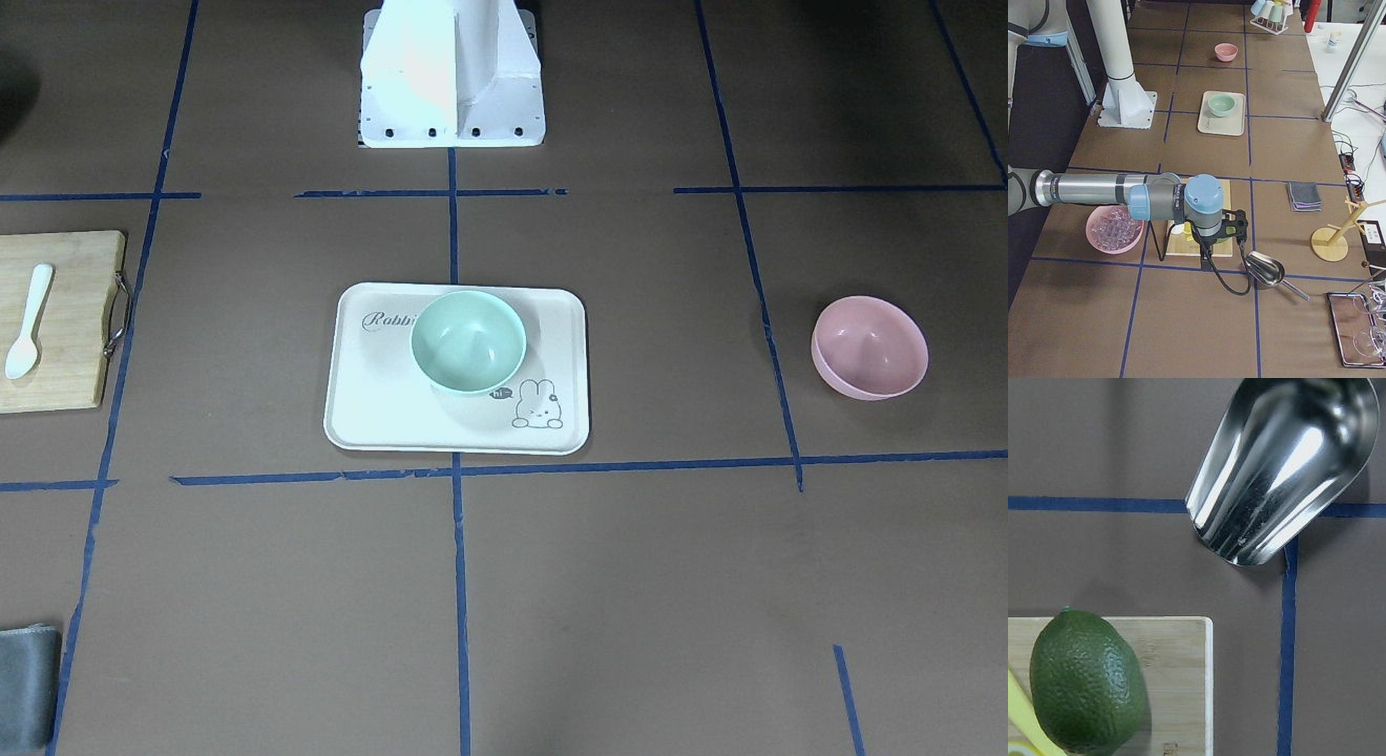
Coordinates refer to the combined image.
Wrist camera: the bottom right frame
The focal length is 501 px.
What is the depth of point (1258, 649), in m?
0.356
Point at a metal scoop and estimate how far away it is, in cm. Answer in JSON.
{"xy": [1281, 466], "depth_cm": 33.7}
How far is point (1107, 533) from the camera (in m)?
0.364
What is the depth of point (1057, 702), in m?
0.286
